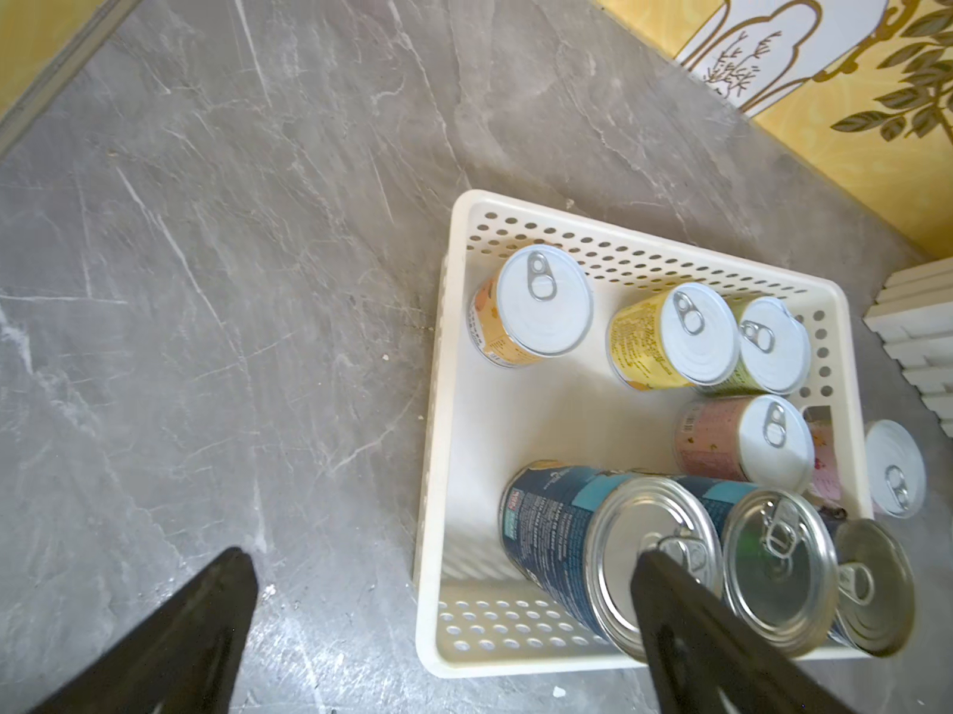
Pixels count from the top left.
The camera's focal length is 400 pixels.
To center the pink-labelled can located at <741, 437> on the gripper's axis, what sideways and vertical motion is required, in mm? 233 mm right / 108 mm down
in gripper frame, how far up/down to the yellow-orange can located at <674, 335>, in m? 0.04 m down
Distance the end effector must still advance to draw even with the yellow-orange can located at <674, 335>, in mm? 210 mm
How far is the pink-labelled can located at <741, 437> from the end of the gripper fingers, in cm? 31 cm
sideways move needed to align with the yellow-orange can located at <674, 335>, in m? 0.18 m right
